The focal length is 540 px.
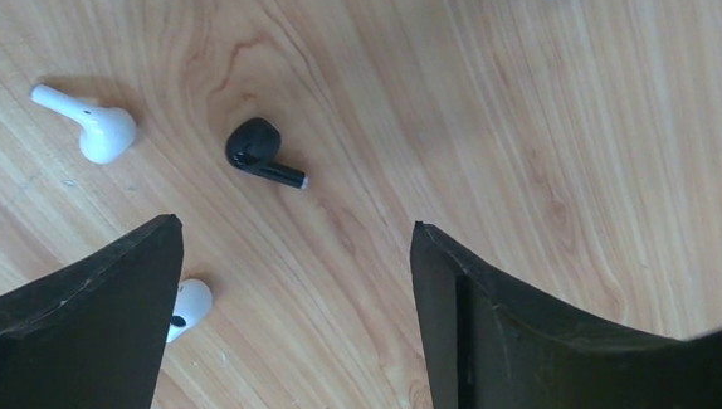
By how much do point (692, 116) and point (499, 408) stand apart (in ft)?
0.569

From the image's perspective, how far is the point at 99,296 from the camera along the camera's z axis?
0.090 metres

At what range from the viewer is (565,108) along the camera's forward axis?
0.639 feet

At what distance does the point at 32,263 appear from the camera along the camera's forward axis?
0.182m

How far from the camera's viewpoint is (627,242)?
233 millimetres

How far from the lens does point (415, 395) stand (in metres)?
0.255

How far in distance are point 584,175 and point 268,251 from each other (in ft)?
0.401

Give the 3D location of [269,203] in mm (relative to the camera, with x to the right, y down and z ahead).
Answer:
(-32, -1, 189)

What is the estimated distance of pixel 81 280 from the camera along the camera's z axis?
0.093m

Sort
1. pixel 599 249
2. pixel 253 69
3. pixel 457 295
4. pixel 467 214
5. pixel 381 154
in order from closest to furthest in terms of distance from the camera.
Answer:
pixel 457 295 < pixel 253 69 < pixel 381 154 < pixel 467 214 < pixel 599 249

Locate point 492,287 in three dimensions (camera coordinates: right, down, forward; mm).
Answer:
(22, 14, 97)

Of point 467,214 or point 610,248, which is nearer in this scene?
point 467,214

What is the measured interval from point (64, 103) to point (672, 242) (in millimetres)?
239

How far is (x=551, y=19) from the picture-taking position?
17.7 cm

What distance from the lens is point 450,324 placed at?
10.7 centimetres

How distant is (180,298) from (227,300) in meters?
0.023

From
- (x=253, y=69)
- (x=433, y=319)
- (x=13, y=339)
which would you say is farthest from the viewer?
(x=253, y=69)

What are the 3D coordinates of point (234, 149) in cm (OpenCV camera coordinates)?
(-4.0, -1.7, 16.5)

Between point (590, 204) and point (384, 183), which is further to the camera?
point (590, 204)

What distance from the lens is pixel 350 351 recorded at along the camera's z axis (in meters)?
0.234

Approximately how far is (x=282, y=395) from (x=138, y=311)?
0.142m

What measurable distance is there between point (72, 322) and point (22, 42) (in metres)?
0.107
